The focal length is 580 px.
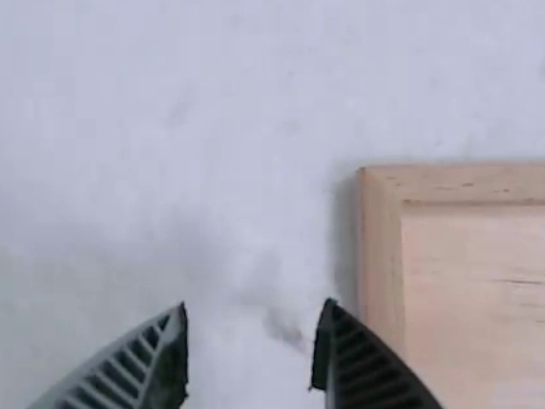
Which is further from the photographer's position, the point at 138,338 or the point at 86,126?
the point at 86,126

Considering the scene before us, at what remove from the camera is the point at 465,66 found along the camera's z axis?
0.17 meters

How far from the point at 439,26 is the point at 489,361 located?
0.09 meters

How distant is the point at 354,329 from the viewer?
0.12 metres

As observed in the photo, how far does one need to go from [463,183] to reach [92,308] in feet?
0.34

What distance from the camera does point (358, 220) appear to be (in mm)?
156

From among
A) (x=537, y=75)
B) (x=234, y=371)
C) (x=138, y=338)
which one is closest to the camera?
(x=138, y=338)

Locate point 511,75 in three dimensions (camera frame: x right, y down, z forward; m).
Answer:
(0.065, -0.035, 0.169)

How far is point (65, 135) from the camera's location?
15.7cm

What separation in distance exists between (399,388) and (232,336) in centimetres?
5.9

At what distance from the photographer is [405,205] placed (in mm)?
160

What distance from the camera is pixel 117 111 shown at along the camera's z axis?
0.16 metres

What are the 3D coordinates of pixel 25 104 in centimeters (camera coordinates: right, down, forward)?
(-6.8, -2.8, 15.8)

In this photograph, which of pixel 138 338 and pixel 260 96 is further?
pixel 260 96

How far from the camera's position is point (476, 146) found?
0.540 feet

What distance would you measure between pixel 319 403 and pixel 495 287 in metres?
0.05

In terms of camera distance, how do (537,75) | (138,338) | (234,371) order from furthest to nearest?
(537,75) > (234,371) > (138,338)

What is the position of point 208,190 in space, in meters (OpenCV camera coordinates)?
(-0.017, -0.004, 0.157)

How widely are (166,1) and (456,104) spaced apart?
85 mm

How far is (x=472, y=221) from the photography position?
0.16 meters

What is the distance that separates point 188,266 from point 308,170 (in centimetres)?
4.1

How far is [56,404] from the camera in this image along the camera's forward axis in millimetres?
91

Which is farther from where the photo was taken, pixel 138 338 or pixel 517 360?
pixel 517 360
